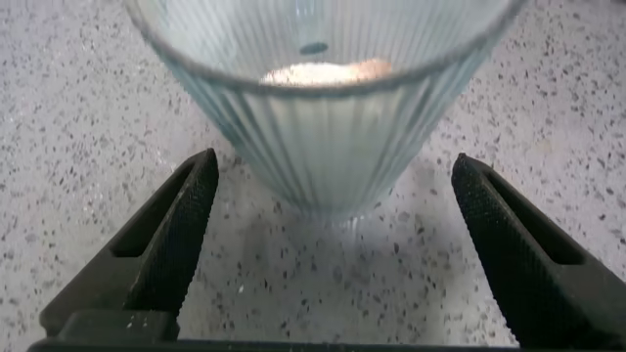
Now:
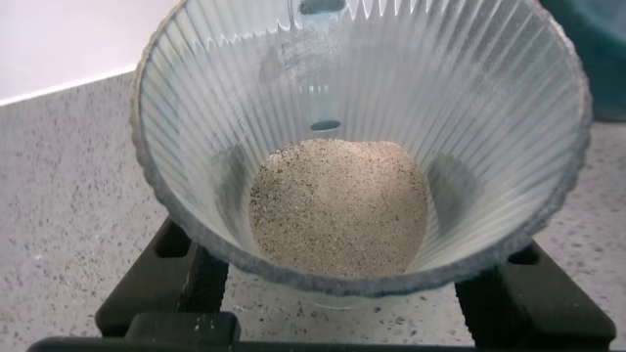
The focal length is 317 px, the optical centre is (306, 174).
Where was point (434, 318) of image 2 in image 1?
[447, 215]
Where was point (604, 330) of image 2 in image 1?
on the gripper
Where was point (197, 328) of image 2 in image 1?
on the gripper
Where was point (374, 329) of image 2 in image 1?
[371, 227]
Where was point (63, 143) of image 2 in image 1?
out of view
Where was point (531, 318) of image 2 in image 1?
on the gripper
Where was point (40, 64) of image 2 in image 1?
out of view
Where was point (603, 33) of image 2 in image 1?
out of view
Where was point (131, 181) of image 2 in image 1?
[63, 58]
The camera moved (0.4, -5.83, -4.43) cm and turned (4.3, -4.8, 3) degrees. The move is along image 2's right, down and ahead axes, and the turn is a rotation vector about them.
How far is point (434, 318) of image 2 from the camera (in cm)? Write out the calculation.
In image 1: (447, 215)
Lens distortion: small
Corrected for the turn = (447, 215) rotated by (-4.3, 4.8, -3) degrees = (485, 233)
Parallax in y = 233 - 318 = -85 px
Pixels from centre = 233 - 174 = 59 px
Depth = (focal length * move down - pixels from centre * move ahead) / parallax = (317 * (-5.83) - 59 * (-4.43)) / (-85) = (-1848.11 - (-261.37)) / (-85) = -1586.74 / (-85) = 18.7 cm
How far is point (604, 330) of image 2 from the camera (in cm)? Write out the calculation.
In image 1: it moves with the camera, so can't triangulate
Estimated depth ≈ 6.1 cm
